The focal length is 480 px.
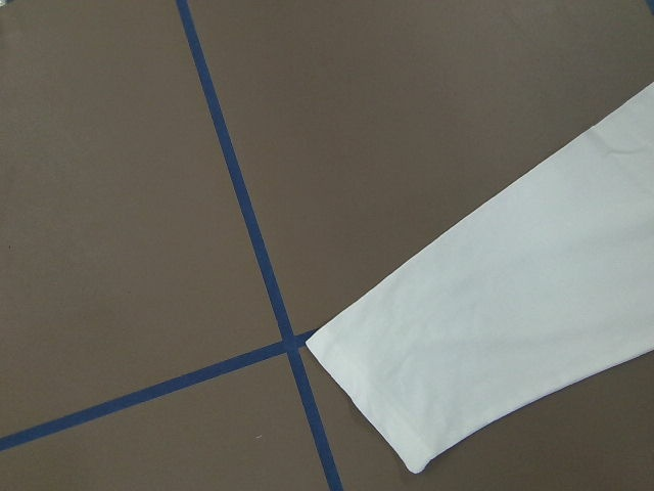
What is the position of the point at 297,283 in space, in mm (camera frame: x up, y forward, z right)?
(-29, 392, -24)

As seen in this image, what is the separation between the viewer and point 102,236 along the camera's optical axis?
16.09 inches

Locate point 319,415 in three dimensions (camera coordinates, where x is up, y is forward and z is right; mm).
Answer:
(-131, 373, -6)

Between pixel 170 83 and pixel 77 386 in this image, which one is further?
pixel 170 83

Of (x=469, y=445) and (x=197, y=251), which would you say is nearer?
(x=469, y=445)

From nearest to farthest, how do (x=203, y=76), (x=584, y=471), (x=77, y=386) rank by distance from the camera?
(x=584, y=471) → (x=77, y=386) → (x=203, y=76)

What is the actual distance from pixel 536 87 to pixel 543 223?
0.121 metres

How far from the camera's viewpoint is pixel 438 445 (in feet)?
1.182

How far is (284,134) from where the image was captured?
0.416 meters

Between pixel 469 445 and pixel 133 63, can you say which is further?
pixel 133 63

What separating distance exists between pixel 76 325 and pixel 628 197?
46.9 cm

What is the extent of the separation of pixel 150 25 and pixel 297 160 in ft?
0.640

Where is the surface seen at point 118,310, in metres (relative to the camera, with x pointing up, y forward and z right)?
(-0.052, 0.397, -0.175)

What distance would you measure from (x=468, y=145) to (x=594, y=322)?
0.174 m

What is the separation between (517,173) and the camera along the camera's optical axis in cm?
39.8

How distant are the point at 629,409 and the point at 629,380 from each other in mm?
22

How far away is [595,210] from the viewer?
0.388 m

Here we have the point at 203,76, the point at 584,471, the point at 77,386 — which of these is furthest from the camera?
the point at 203,76

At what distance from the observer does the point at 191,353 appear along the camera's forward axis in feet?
1.268

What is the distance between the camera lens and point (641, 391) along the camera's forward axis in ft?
1.187

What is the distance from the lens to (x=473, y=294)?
0.381 m

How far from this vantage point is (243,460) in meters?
0.370

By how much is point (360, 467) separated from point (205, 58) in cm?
37.4
